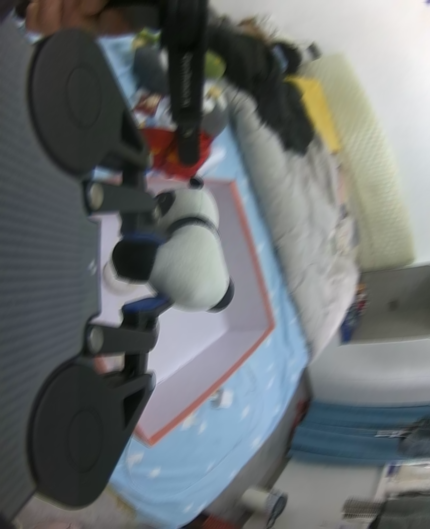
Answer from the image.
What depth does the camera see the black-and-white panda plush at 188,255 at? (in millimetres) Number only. 129
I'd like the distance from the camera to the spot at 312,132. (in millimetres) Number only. 899
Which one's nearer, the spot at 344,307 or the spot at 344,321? spot at 344,307
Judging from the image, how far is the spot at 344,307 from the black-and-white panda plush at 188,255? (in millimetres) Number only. 1141
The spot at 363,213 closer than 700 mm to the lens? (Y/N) N
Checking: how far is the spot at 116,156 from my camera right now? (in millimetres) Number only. 66
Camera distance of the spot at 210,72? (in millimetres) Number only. 404
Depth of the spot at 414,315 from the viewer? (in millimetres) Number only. 1520
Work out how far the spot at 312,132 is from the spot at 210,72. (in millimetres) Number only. 663
